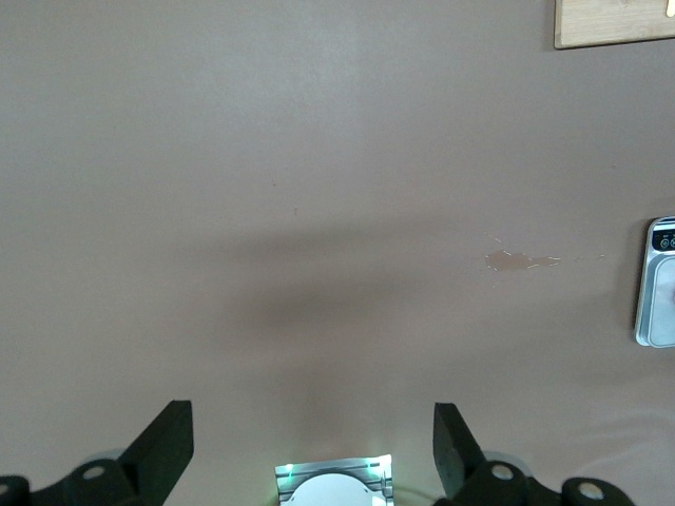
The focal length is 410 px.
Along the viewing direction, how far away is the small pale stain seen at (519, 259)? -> Looks like 23.4 inches.
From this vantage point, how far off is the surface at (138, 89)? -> Depth: 19.8 inches.
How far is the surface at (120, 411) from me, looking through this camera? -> Estimated at 25.1 inches.
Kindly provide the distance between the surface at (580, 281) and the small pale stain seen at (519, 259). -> Estimated: 4.2 inches.
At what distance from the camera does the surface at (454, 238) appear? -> 22.9 inches.
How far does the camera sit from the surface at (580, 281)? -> Looks like 24.0 inches.
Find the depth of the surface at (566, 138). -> About 21.6 inches from the camera.
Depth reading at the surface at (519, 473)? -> Somewhere near 4.1 inches.
